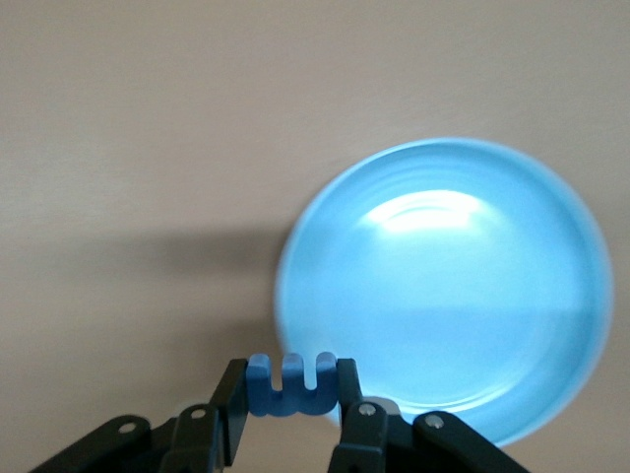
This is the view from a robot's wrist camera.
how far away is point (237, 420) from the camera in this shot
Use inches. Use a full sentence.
Point (237, 420) lies at roughly 5.4 inches from the camera.
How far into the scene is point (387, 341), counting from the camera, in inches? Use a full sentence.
The camera's distance to point (387, 341) comes out to 9.8 inches.
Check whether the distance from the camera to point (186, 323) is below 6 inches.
no
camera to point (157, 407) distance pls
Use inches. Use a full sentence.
Point (157, 407) is at a depth of 10.4 inches.
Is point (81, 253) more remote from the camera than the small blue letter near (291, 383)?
yes
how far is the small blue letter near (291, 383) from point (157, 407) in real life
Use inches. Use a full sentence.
The small blue letter near (291, 383) lies at a distance from point (157, 407) of about 6.8 inches.
